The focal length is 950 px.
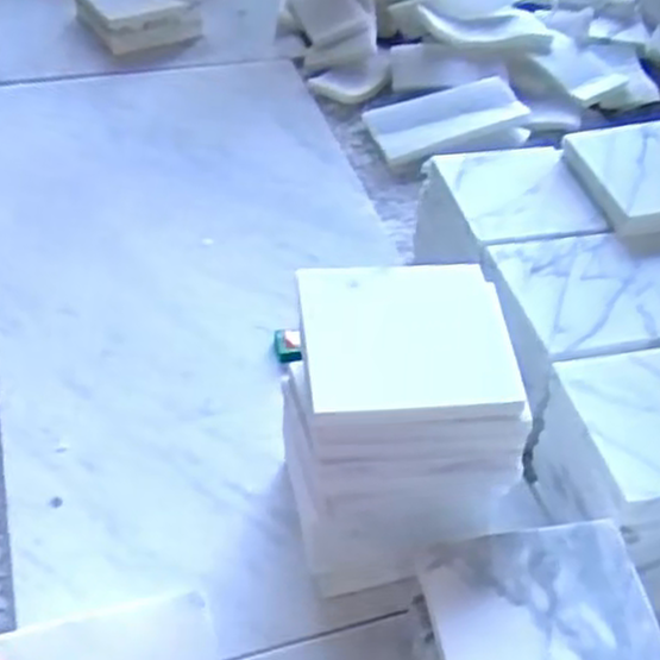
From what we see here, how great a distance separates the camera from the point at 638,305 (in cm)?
58.5

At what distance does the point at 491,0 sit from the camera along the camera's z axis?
3.236 feet

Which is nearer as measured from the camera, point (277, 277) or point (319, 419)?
point (319, 419)

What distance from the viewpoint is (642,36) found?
98.4cm

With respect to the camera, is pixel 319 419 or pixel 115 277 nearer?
pixel 319 419

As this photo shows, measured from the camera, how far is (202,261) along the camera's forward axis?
73.9 centimetres

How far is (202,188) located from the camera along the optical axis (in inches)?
31.20

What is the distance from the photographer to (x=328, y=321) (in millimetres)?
491

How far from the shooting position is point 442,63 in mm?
910

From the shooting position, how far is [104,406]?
2.073 feet

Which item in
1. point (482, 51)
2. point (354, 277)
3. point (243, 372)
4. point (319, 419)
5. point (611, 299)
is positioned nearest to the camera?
point (319, 419)

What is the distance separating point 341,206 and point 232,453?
0.877 ft

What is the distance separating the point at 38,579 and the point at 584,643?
29.5cm

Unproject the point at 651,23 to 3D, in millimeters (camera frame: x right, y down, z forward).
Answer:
(350, -335, 997)

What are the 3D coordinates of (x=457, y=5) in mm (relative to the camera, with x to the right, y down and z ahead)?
(133, -340, 967)

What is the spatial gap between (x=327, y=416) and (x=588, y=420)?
0.168 meters

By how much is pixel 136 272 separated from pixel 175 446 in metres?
0.166

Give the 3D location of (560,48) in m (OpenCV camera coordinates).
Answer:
(0.228, -0.279, 0.911)

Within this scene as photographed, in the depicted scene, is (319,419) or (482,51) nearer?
(319,419)

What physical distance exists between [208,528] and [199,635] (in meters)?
0.089

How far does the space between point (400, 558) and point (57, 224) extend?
0.398m

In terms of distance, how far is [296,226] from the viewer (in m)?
0.770

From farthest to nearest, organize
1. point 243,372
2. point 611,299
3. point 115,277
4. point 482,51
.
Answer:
point 482,51
point 115,277
point 243,372
point 611,299
